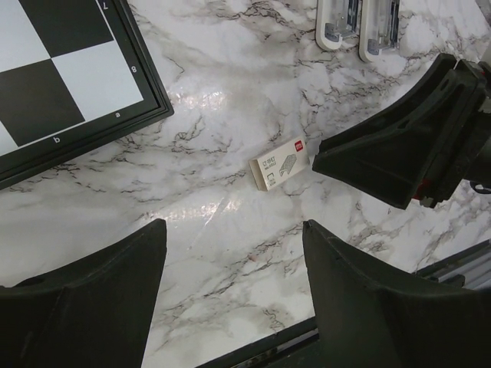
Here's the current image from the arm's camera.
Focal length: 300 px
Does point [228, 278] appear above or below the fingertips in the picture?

Below.

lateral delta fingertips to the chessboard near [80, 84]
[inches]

Left by 3.4 in.

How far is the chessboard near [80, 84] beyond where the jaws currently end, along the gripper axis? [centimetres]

About 7.0 cm.

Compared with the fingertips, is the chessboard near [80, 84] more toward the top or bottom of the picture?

Top.

